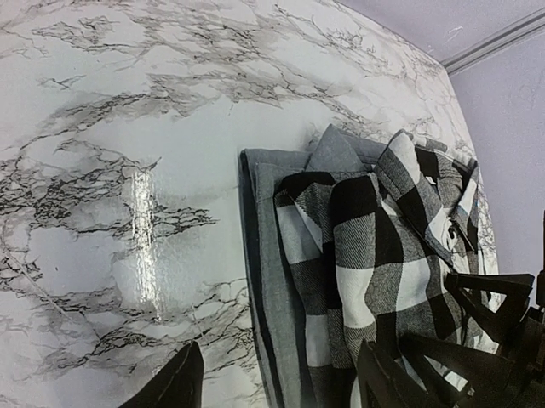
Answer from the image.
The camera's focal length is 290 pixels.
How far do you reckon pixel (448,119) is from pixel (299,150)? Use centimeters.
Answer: Close to 38.2 centimeters.
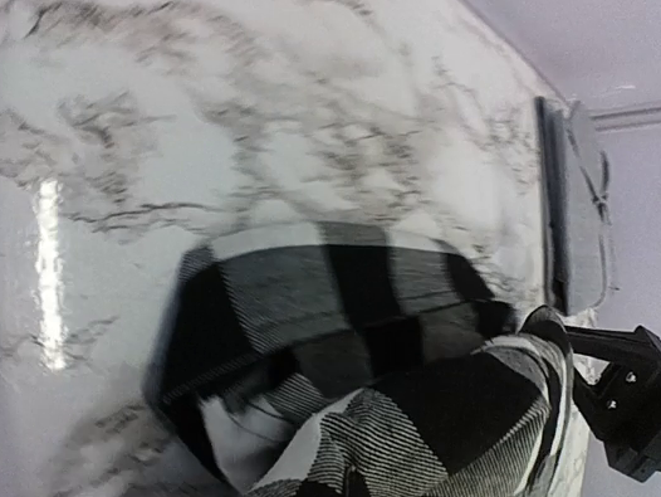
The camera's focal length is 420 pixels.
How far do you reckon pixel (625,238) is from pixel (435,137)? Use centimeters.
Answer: Close to 53.9 centimeters.
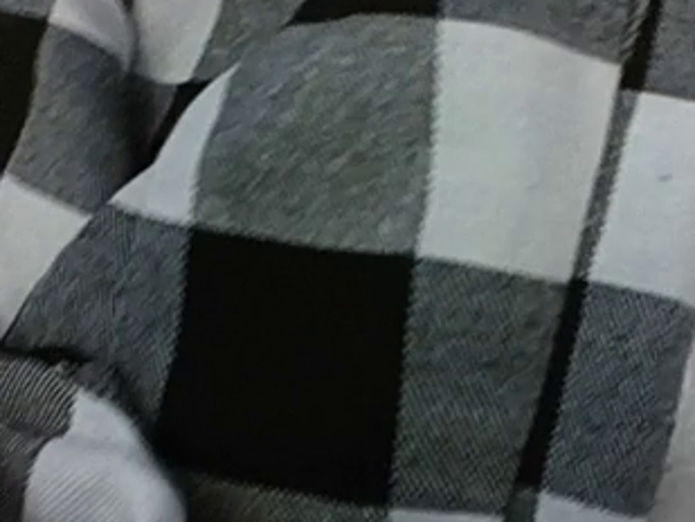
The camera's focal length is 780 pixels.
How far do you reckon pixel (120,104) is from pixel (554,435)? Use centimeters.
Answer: Close to 11.1 centimeters.
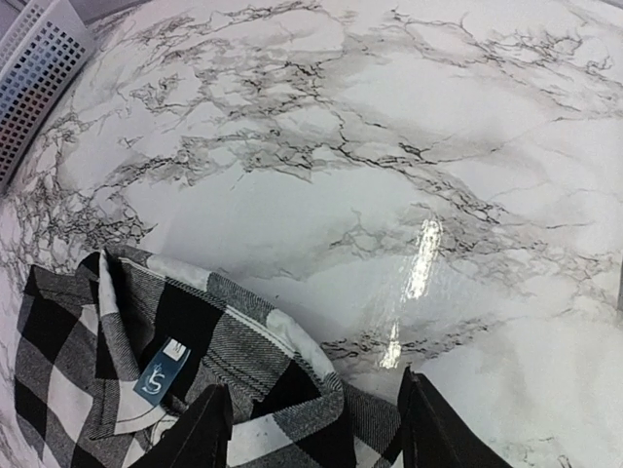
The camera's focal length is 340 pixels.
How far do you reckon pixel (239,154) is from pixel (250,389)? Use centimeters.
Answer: Close to 14.9 centimeters.
